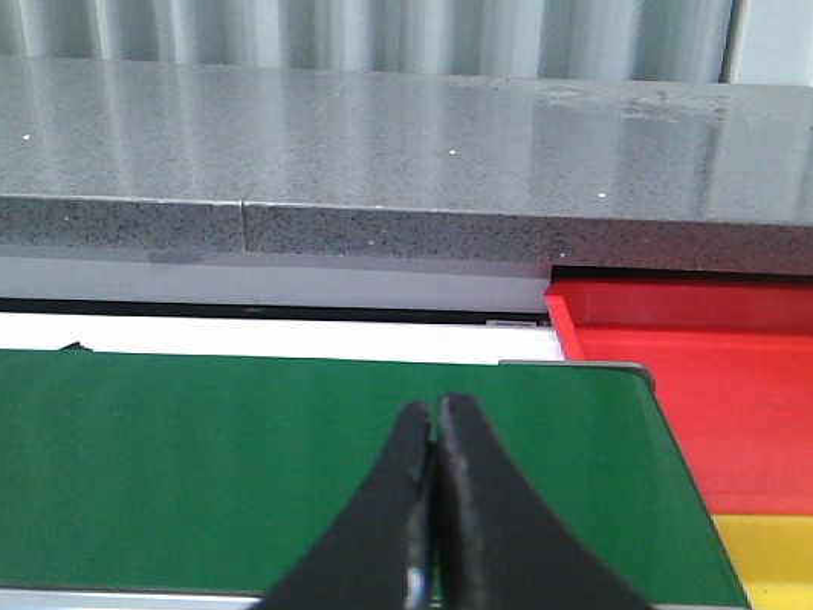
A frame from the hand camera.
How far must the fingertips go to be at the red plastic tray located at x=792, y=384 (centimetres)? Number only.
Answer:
45.0
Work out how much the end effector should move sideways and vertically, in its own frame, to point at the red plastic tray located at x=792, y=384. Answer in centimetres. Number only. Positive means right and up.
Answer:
[23.1, -18.5]
